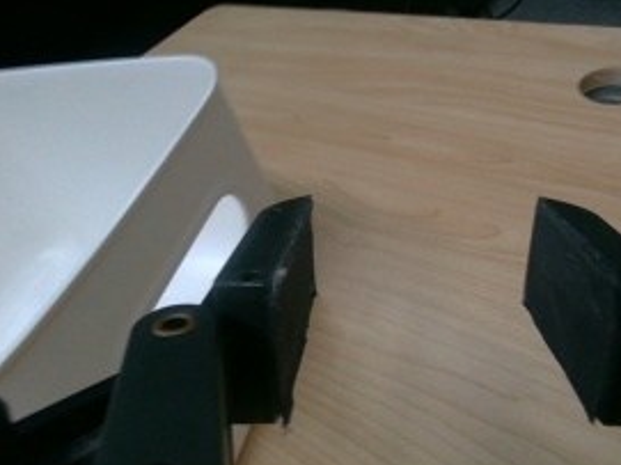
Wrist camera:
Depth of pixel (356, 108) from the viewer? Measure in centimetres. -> 43cm or so.
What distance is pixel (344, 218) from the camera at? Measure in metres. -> Pixel (344, 218) sits about 0.34m away.
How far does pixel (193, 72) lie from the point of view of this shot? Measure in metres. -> Around 0.26m.
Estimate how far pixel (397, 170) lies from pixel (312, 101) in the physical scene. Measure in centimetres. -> Around 14cm, point to point.
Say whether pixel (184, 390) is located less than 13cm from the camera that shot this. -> yes
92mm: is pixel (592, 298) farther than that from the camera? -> no
